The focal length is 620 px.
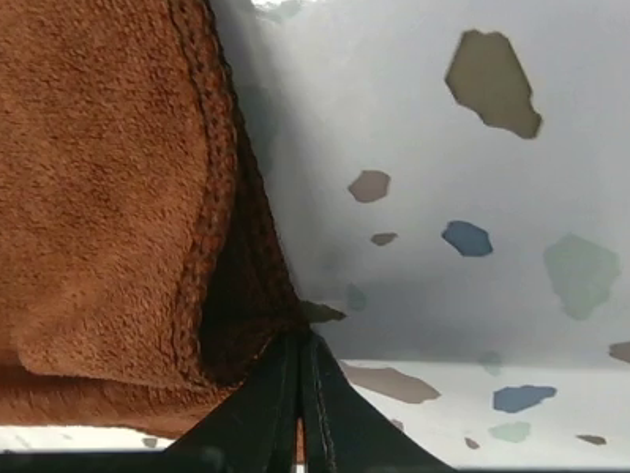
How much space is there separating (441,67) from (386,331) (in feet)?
0.211

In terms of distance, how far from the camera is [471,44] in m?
0.091

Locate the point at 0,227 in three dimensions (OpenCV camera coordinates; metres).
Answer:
(-0.074, -0.002, 0.146)

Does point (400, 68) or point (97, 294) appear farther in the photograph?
point (97, 294)

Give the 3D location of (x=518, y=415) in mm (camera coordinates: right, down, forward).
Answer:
(49, 43, 147)

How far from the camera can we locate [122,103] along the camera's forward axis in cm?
11.3

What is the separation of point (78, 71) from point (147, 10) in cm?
2.0

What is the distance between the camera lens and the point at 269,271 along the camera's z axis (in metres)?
0.132

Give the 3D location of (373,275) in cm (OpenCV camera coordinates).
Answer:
(1.2, 0.8, 12.8)

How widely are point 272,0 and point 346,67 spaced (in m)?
0.015

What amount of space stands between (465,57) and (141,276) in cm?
8.3

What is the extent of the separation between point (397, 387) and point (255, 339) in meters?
0.039

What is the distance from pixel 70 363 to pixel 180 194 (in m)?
0.070

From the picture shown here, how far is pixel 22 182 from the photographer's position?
134 mm

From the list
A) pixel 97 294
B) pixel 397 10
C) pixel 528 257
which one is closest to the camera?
pixel 397 10

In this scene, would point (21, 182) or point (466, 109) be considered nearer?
point (466, 109)

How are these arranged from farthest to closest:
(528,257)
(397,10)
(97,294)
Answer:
(97,294), (528,257), (397,10)

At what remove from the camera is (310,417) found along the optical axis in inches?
3.59

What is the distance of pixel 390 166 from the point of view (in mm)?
109

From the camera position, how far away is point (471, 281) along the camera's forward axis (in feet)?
0.400

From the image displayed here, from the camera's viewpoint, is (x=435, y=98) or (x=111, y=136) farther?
(x=111, y=136)

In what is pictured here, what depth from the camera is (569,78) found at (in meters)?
0.091

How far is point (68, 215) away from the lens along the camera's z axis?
0.450 ft
